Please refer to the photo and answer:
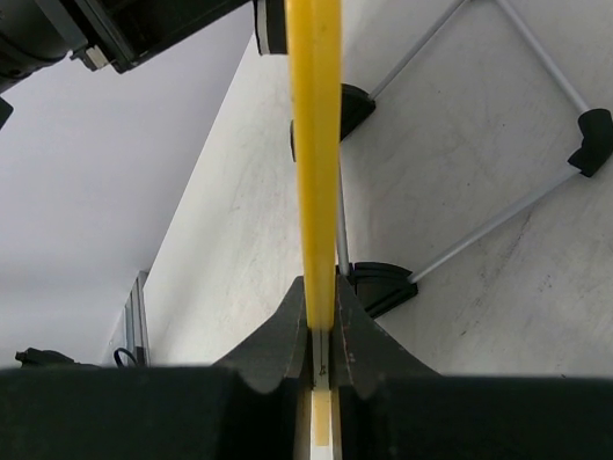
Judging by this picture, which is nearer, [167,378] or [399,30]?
[167,378]

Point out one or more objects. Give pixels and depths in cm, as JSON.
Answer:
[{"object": "yellow strip", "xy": [313, 114], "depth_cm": 6.6}]

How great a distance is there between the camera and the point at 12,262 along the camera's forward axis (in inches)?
28.90

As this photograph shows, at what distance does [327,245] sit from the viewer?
0.084 metres

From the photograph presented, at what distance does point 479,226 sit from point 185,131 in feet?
2.085

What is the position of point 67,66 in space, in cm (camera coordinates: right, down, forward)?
(-34.1, -23.4, 65.9)

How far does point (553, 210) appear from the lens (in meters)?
0.173

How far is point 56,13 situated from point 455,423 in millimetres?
241

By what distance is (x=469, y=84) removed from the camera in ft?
0.773

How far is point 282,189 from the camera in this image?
0.412m

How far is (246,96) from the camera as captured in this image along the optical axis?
60.6 cm

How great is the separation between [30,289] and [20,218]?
0.126m

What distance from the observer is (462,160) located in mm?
223

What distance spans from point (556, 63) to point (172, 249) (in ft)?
1.958

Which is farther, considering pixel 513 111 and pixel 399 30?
pixel 399 30

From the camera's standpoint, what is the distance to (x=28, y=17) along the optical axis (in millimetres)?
218

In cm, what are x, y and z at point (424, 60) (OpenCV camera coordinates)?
(7.3, -10.4, 27.6)

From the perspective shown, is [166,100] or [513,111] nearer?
[513,111]
